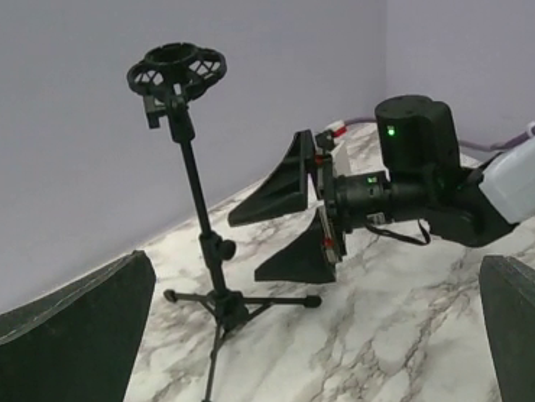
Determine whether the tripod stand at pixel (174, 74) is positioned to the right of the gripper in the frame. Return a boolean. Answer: false
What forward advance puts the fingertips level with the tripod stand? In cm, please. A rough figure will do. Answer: 34
